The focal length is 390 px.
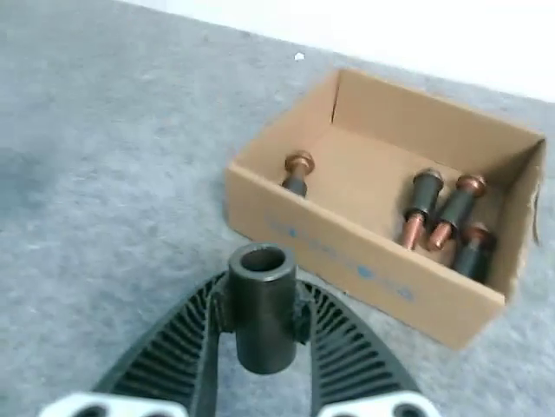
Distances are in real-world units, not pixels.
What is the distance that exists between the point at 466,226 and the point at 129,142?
253mm

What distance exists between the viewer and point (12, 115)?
1.059 feet

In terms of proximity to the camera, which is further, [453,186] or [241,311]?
[453,186]

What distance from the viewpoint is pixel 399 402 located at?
2.89 inches

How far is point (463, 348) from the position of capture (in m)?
0.208

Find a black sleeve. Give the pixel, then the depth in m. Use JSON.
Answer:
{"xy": [262, 326], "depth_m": 0.113}

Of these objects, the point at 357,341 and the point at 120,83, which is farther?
the point at 120,83

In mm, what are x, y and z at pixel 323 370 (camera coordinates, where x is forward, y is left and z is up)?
(86, -8, -36)

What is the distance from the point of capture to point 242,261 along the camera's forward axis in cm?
11.5

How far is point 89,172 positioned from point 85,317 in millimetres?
117

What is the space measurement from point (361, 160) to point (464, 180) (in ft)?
0.248

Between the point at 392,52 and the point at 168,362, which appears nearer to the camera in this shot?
the point at 168,362

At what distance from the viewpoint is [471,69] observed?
40.6cm

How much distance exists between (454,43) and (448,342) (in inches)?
12.41

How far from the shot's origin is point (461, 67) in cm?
40.8

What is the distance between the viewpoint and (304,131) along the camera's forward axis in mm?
293

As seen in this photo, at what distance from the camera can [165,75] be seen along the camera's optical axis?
38.1 cm

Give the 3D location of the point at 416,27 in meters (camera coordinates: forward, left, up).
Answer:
(0.399, -0.131, 0.184)
